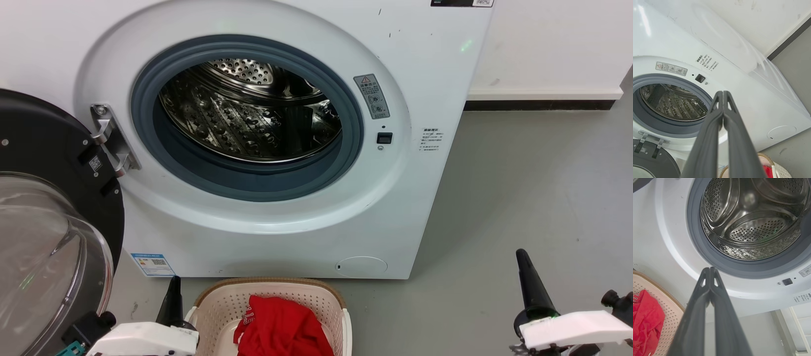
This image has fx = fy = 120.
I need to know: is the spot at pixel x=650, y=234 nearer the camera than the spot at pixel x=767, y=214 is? yes
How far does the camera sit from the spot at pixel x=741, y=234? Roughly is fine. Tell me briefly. About 728 mm from the camera.
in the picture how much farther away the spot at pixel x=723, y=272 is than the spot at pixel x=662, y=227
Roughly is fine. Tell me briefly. 79 mm farther.
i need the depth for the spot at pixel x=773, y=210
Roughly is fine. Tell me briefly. Roughly 626 mm.
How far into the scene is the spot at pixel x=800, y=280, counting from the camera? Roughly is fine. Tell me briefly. It's about 376 mm away.
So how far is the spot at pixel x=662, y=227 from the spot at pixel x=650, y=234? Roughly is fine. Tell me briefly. The distance is about 48 mm.
